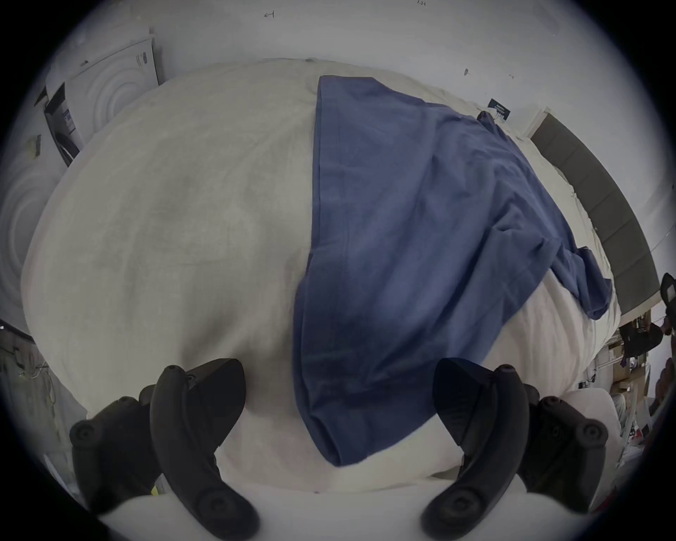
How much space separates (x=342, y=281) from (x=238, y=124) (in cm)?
21.6

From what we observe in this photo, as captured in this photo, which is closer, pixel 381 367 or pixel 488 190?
pixel 381 367

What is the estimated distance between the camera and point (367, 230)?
0.132m

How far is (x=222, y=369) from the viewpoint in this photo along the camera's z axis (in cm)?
7.1

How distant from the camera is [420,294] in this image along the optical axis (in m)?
0.118

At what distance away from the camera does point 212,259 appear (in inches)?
4.18

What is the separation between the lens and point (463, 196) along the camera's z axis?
166mm

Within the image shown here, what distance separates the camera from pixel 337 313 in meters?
0.104

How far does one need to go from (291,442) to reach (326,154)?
209 millimetres

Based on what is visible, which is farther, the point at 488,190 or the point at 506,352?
the point at 488,190

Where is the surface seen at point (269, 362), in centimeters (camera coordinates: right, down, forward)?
(-3.4, 4.6, 9.0)

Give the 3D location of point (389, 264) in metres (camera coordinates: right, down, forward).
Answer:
(0.032, -0.004, 0.123)

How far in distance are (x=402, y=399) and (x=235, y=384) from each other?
0.088 meters

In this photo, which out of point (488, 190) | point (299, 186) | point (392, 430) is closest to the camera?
point (392, 430)

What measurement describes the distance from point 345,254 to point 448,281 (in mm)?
73

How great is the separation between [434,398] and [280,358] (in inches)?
3.42

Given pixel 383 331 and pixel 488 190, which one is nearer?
pixel 383 331

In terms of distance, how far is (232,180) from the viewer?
0.436 feet

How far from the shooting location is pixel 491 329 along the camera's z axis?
115 millimetres

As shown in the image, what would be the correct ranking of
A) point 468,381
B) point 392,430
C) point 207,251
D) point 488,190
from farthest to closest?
point 488,190 > point 207,251 > point 392,430 > point 468,381

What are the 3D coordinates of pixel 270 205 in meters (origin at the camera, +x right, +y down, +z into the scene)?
(-0.046, -0.045, 0.128)

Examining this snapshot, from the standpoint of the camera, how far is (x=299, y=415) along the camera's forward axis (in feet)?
0.270

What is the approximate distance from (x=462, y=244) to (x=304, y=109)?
240mm
